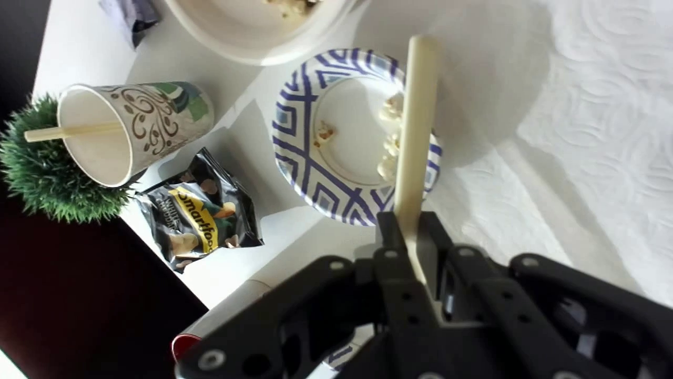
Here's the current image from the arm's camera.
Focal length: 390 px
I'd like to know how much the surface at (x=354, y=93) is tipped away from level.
4 degrees.
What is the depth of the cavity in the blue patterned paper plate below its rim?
0.038 meters.
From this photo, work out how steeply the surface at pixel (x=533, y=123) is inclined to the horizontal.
0 degrees.
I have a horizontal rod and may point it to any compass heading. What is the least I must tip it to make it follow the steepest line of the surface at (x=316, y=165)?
57 degrees.
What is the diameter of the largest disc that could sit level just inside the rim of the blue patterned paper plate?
0.133 meters.
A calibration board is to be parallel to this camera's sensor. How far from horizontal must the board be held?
35 degrees.
